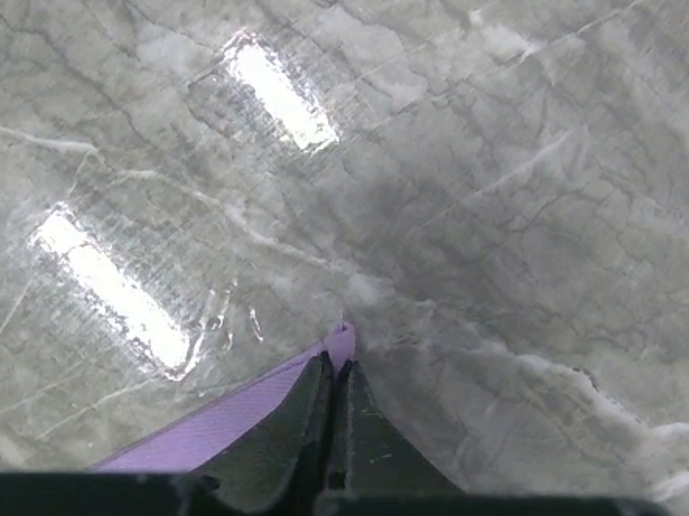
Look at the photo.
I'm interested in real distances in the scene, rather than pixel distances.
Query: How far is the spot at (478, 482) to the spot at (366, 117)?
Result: roughly 0.098 m
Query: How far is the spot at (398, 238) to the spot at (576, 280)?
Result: roughly 0.045 m
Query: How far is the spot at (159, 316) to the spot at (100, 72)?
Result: roughly 0.059 m
